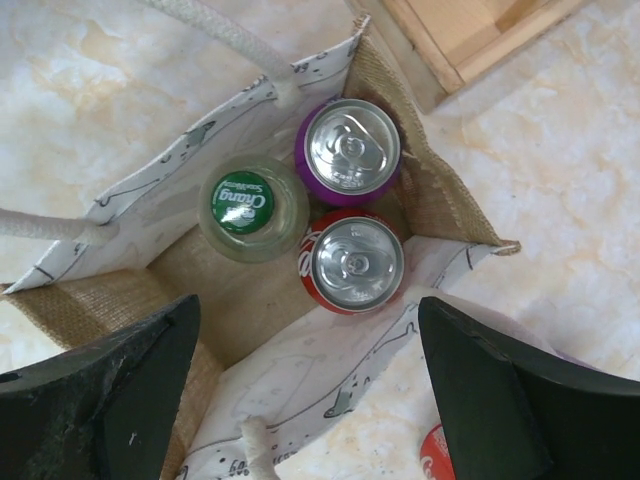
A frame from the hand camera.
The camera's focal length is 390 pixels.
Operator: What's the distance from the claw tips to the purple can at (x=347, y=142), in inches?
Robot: 4.2 in
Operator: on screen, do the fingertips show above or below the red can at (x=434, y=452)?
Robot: above
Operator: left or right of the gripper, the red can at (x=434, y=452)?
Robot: right
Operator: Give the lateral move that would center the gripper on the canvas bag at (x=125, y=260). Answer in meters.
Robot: 0.125 m left
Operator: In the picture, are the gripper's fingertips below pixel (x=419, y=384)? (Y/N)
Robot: N
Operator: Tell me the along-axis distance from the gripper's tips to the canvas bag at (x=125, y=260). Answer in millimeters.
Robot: 78 mm
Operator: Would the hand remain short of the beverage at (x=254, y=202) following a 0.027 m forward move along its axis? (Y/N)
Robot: Y
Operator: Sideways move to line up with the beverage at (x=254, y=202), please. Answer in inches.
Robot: 0.9 in left
